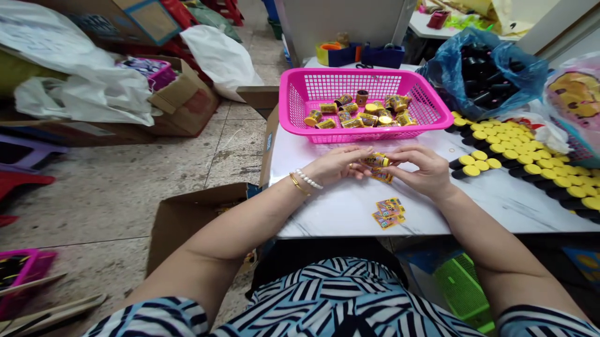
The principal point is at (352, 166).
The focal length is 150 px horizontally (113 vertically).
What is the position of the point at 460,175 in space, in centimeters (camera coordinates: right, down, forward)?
(25.8, 2.8, 36.1)

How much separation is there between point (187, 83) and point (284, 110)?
1.260m

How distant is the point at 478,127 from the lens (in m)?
0.388

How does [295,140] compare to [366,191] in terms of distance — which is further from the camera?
[295,140]

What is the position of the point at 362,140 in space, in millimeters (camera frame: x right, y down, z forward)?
(25, -84, 367)

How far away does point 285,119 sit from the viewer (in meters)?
0.276

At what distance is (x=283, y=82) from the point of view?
0.326 metres

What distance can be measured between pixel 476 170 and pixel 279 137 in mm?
451

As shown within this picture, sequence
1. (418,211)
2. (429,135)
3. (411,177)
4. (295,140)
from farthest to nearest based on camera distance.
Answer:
(429,135), (295,140), (418,211), (411,177)

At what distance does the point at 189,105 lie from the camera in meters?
0.997

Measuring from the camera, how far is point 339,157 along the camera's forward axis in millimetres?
239

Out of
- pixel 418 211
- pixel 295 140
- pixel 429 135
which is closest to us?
pixel 418 211

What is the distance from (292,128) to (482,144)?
476mm

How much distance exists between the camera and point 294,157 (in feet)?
1.109

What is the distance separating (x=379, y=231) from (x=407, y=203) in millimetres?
92

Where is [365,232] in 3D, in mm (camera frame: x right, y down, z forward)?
(25, 160, 280)

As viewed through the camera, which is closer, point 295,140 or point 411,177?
point 411,177

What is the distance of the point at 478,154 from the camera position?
13.59 inches

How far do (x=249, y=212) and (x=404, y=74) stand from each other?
1.754ft

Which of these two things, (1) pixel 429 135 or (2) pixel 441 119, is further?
(1) pixel 429 135

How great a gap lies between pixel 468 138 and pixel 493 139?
0.169 ft

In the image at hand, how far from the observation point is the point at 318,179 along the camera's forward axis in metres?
0.246

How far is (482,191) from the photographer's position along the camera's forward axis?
349mm
